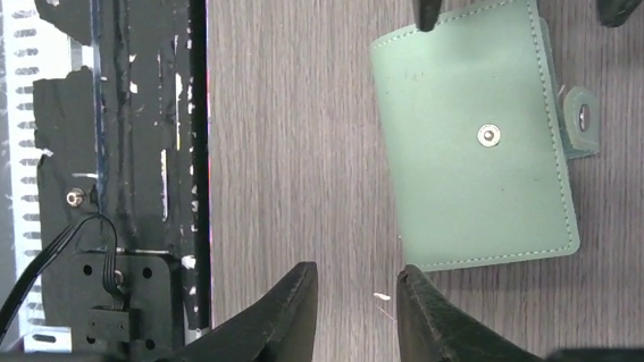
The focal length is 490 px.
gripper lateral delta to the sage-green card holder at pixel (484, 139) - 52 mm to the right
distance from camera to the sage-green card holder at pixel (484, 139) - 197 mm
